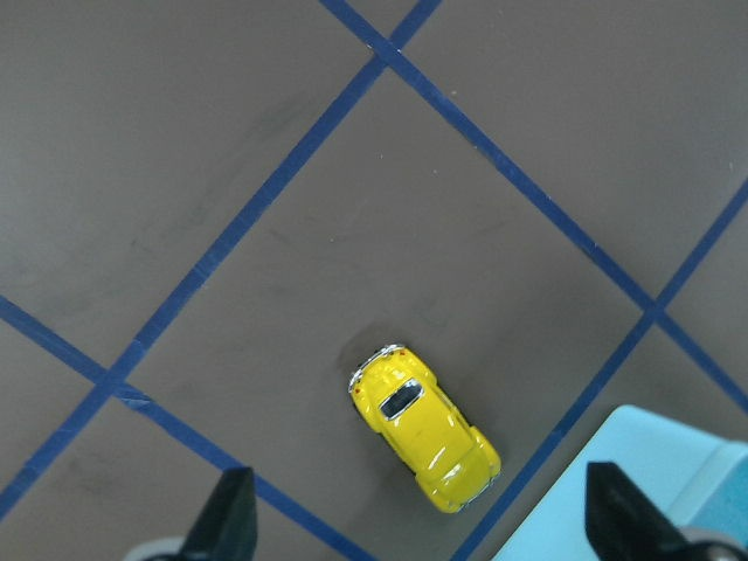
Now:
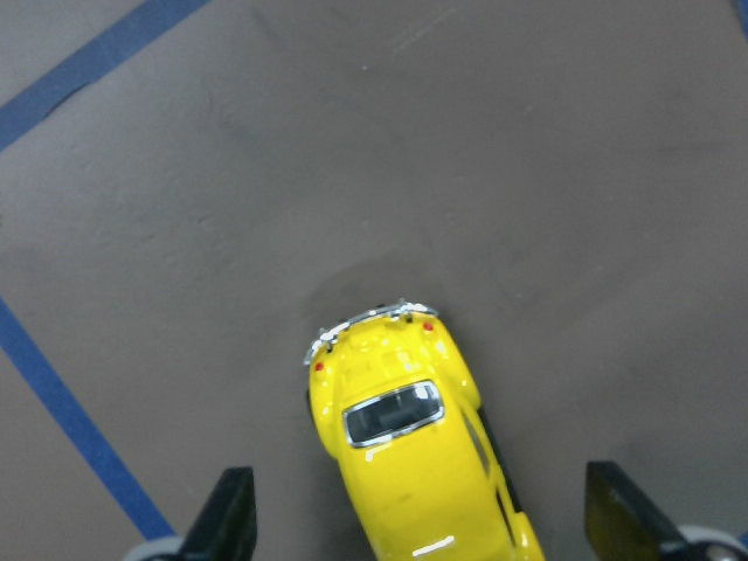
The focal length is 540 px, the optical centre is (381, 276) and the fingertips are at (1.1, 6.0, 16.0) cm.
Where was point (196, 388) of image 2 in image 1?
[293, 425]
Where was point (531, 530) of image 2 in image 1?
[480, 434]
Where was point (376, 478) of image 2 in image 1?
[403, 430]
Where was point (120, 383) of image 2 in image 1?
[251, 437]
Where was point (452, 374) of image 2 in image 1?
[420, 371]
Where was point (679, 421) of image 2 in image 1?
[529, 355]
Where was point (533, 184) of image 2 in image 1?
[428, 268]
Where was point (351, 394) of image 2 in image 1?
[378, 398]
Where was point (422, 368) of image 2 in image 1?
[406, 374]
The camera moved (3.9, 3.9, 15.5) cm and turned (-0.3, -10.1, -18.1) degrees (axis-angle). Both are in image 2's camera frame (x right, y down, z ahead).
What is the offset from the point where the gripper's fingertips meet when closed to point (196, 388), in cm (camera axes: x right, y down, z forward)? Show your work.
Match in image 1: (293, 425)
Lens distortion: small
Without the rotation = (293, 425) rotated by (0.3, 10.1, 18.1) degrees = (347, 400)
Shift in x = 347 - 196 = 151 px
Pixels from centre = 347 - 381 = -34 px
Depth = (focal length * move right - pixels from centre * move ahead) / shift = (540 * 3.9 - (-34) * 15.5) / 151 = (2106 - (-527)) / 151 = 2633 / 151 = 17.4 cm
Right of the camera = (x - centre x) * depth / focal length = (196 - 381) * 17.4 / 540 = -6.0 cm
Down from the camera = (y - centre y) * depth / focal length = (388 - 276) * 17.4 / 540 = 3.6 cm
Offset = (right, down, depth) - fingertips = (-6.0, 3.6, 17.4) - (1.1, 6.0, 16.0) = (-7.1, -2.4, 1.4) cm
Is that point where the fingertips would close? no
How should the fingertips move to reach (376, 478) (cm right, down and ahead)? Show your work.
Match in image 1: (403, 430)
Lens distortion: small
Without the rotation = (403, 430) rotated by (0.3, 10.1, 18.1) degrees = (449, 443)
Shift in x = 449 - 376 = 73 px
Pixels from centre = 449 - 381 = 68 px
Depth = (focal length * move right - pixels from centre * move ahead) / shift = (540 * 3.9 - 68 * 15.5) / 73 = (2106 - 1054) / 73 = 1052 / 73 = 14.4 cm
Right of the camera = (x - centre x) * depth / focal length = (376 - 381) * 14.4 / 540 = -0.1 cm
Down from the camera = (y - centre y) * depth / focal length = (478 - 276) * 14.4 / 540 = 5.4 cm
Offset = (right, down, depth) - fingertips = (-0.1, 5.4, 14.4) - (1.1, 6.0, 16.0) = (-1.2, -0.6, -1.6) cm
Is that point where the fingertips would close? yes
